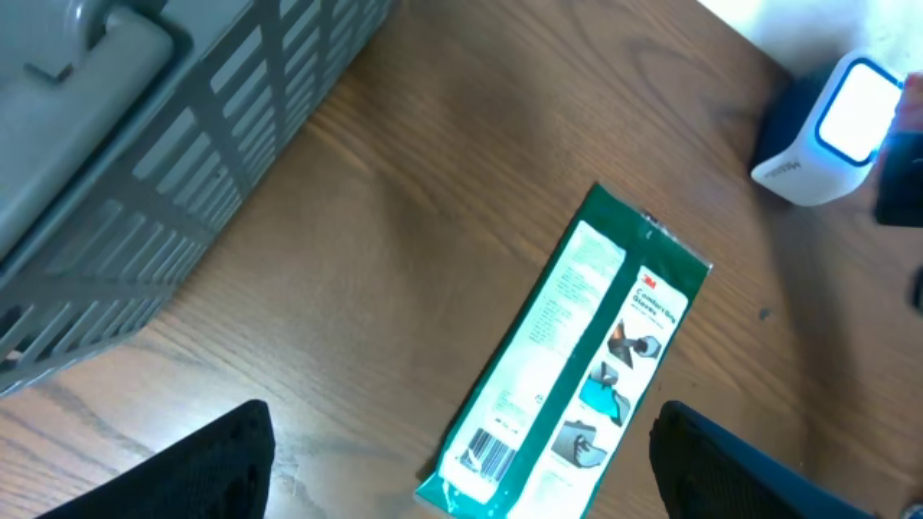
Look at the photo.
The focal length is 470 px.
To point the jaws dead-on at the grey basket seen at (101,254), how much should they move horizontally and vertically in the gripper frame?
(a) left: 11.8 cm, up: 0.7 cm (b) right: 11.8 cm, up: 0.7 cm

a

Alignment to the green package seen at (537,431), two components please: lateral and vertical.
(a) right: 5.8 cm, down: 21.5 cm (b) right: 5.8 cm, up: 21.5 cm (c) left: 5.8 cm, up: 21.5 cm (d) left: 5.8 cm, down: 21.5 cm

a

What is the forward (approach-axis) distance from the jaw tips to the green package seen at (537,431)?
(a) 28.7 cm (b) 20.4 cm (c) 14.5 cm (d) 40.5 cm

b

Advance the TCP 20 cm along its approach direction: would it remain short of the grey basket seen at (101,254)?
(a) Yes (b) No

b

